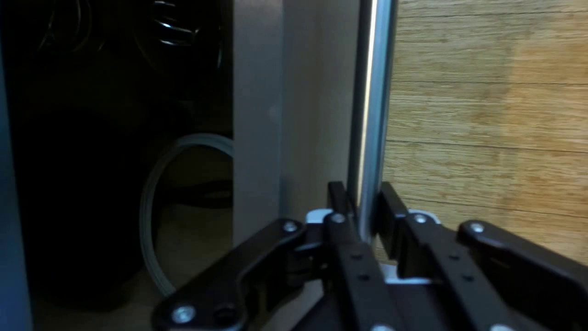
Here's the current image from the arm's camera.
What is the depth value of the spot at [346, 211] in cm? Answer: 13.7 cm
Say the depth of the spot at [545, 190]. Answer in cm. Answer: 72.2 cm
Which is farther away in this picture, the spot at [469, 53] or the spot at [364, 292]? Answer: The spot at [469, 53]
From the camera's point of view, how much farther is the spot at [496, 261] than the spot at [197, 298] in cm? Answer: 3.3 cm
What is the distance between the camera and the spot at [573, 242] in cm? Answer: 72.5 cm
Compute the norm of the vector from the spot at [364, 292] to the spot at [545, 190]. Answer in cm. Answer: 82.4 cm
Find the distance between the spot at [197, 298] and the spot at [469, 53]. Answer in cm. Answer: 79.2 cm
